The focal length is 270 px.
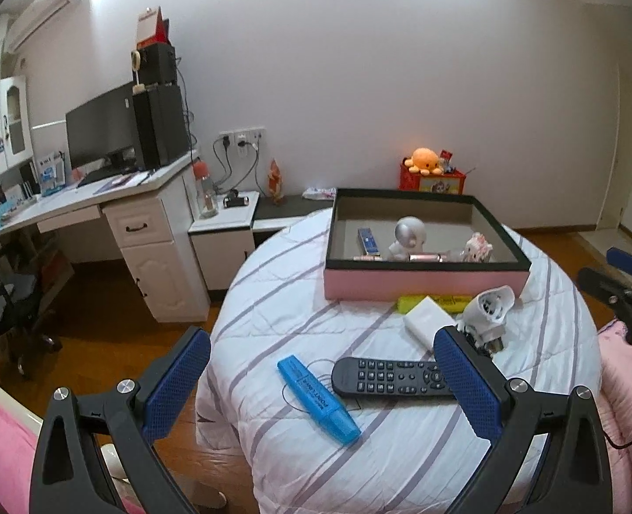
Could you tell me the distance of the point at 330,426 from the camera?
18.9cm

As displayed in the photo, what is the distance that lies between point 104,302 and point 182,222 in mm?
946

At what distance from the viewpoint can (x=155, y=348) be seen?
109.3 centimetres

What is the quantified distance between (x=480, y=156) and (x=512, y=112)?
43.0 centimetres

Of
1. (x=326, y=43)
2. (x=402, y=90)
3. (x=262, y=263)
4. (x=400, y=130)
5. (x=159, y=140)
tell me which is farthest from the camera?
(x=400, y=130)

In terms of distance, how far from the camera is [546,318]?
259 mm

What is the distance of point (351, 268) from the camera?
31.1 centimetres

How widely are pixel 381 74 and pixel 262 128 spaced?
0.690 meters

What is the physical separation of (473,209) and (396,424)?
43.3 cm

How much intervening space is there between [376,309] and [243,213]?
101.8cm

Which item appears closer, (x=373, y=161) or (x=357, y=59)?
(x=357, y=59)

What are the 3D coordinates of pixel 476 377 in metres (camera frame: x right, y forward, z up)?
(0.051, 0.069, -0.039)

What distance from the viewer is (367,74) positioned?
3.750 feet

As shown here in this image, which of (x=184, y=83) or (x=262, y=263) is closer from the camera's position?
(x=262, y=263)

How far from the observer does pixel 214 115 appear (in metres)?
1.196

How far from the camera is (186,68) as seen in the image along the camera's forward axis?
102.2 centimetres

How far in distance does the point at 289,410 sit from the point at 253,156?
1343 mm

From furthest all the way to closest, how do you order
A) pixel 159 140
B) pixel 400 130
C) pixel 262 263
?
1. pixel 400 130
2. pixel 159 140
3. pixel 262 263

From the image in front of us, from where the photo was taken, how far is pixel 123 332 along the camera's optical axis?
1.153m

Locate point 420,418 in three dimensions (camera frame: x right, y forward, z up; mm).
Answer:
(91, 194, -143)

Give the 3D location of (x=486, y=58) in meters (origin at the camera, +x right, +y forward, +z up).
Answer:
(1.032, 1.054, 1.197)

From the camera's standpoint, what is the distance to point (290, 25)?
967mm
